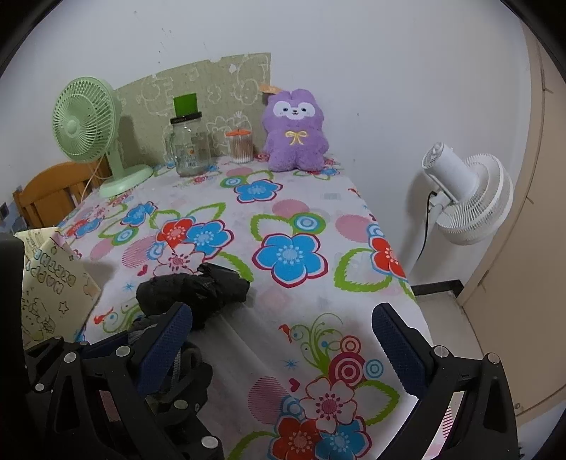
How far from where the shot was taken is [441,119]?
1.504ft

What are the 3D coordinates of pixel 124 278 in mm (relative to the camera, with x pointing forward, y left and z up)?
(214, 191, -44)

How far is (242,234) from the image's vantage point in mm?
274

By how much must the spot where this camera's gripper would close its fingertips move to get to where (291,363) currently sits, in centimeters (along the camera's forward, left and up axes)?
(1.8, -0.7, -5.5)

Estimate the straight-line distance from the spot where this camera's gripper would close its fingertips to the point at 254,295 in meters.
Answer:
0.076

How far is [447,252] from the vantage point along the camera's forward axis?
813 millimetres

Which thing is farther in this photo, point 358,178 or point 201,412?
point 358,178

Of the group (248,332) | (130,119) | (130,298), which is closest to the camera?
(248,332)

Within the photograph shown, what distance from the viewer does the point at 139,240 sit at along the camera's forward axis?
0.893ft

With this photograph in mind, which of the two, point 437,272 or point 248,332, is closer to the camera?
point 248,332

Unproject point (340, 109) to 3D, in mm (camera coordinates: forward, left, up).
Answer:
(482, -156, 351)

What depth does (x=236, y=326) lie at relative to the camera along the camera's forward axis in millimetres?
173

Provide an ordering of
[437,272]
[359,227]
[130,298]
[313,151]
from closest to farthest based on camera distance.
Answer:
[130,298] → [359,227] → [313,151] → [437,272]

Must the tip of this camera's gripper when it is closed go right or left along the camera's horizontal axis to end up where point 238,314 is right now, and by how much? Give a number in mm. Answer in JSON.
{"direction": "left", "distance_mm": 39}

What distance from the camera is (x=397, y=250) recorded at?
0.786 meters

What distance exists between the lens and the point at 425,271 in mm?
883

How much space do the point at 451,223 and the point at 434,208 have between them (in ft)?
0.214

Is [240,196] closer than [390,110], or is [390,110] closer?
[240,196]

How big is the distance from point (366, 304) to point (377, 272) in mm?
47

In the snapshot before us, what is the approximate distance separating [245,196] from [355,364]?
297 millimetres

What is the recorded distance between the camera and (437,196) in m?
0.466

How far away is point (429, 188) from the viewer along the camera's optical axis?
2.014ft

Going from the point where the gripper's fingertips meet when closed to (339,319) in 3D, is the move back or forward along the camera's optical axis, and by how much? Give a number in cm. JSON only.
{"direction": "forward", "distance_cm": 4.7}

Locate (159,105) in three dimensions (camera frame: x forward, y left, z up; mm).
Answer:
(453, 344, 386)

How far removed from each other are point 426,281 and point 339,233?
96.3 cm

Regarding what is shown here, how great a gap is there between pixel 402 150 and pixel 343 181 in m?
0.323

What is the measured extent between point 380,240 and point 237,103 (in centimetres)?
48.1
